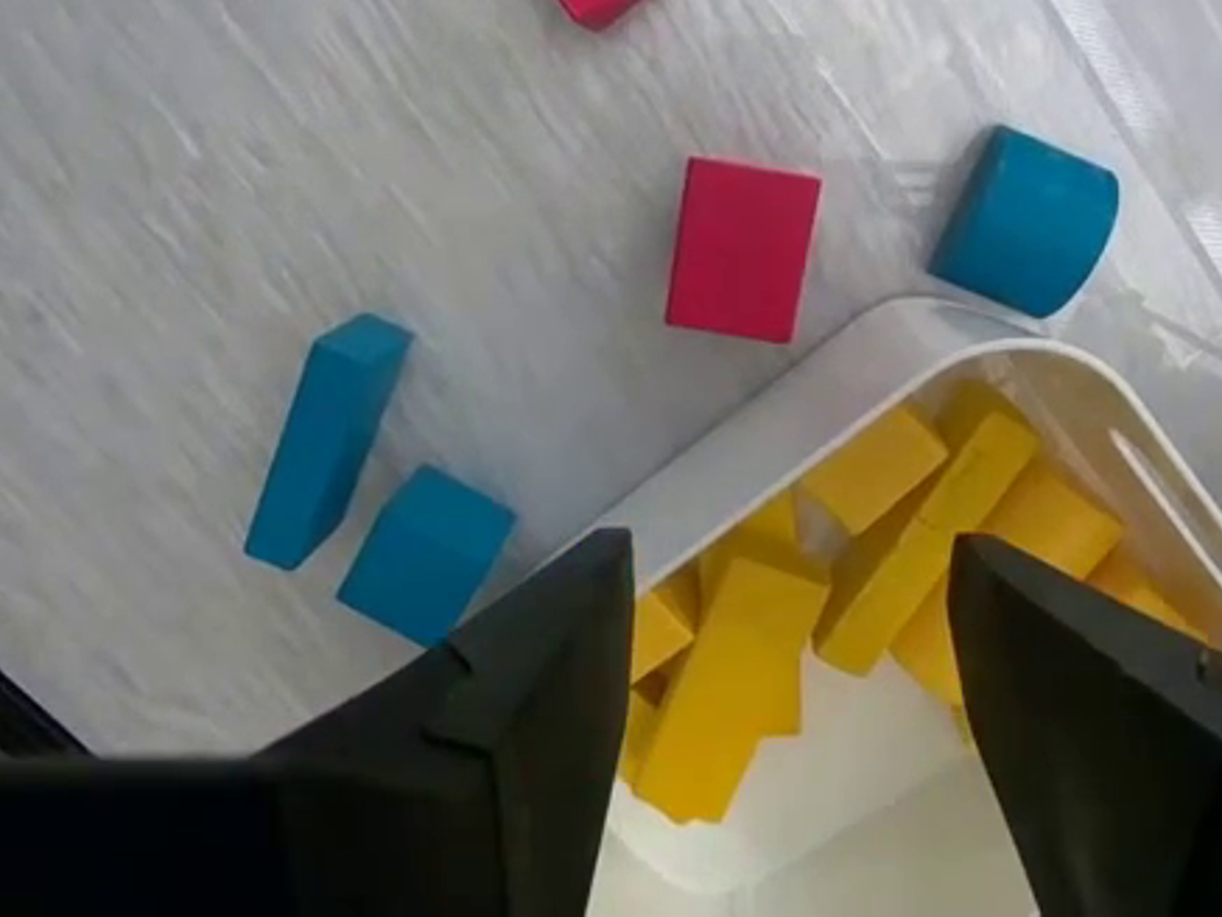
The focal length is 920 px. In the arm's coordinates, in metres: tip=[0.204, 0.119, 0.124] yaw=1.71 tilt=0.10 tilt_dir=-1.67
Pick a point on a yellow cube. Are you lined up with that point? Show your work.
Yellow cube: at (887, 459)
Going straight down, the gripper lands at: (804, 422)
Gap right in the picture ≈ 0.018 m
Gap up in the picture ≈ -0.023 m
Picture right, in the arm's axes = (cos(yaw), sin(yaw)) = (cos(1.71), sin(1.71)) = (-0.139, 0.990)
Picture up, in the arm's axes = (-sin(yaw), cos(yaw)) = (-0.990, -0.139)
Move = gap right × picture right + gap up × picture up = 0.018 × (-0.139, 0.990) + (-0.023) × (-0.990, -0.139) = (0.020, 0.021) m
Goal = tip + move = (0.204, 0.119) + (0.020, 0.021) = (0.224, 0.140) m
Distance to move = √(0.020² + 0.021²) = 0.029 m
Lined up (within 0.02 m)? 0.029 ≥ 0.02, so no
